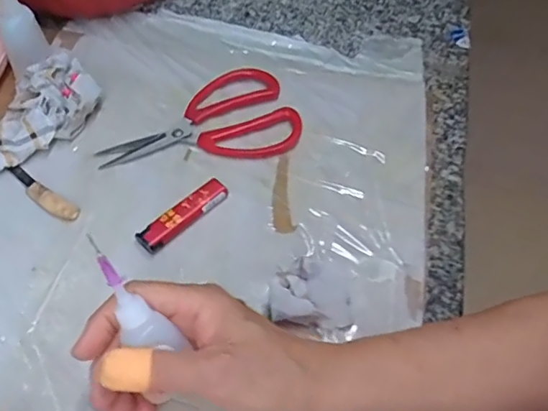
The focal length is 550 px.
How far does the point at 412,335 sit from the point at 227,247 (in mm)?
148

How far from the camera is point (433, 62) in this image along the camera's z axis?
1.787ft

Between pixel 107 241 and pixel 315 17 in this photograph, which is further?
pixel 315 17

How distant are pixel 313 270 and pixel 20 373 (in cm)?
19.7

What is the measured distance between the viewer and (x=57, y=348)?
1.165 ft

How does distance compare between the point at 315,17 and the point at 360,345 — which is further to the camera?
the point at 315,17

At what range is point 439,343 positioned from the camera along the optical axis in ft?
1.039

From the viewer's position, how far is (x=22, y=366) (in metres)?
0.349

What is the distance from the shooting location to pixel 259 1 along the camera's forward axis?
59.3 cm

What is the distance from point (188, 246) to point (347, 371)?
156 mm

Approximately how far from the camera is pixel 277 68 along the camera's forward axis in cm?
51.8

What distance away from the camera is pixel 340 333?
0.368 m

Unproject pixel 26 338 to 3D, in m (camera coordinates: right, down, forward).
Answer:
(-0.162, 0.087, 0.361)

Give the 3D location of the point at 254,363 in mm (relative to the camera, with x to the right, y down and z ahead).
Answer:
(-10, 80, 277)

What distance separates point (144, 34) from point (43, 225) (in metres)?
0.234

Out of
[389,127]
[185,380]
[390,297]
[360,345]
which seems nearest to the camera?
[185,380]

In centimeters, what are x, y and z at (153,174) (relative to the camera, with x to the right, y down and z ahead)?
(-9.6, -2.5, 43.8)

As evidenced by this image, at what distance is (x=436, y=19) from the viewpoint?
1.936ft

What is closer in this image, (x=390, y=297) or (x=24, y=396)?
(x=24, y=396)

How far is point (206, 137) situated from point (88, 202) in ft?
0.353

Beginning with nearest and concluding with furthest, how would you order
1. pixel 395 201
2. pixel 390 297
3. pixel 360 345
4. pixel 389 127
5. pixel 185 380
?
pixel 185 380
pixel 360 345
pixel 390 297
pixel 395 201
pixel 389 127

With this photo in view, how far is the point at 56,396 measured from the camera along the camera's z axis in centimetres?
33.7

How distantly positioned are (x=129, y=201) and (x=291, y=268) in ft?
0.472
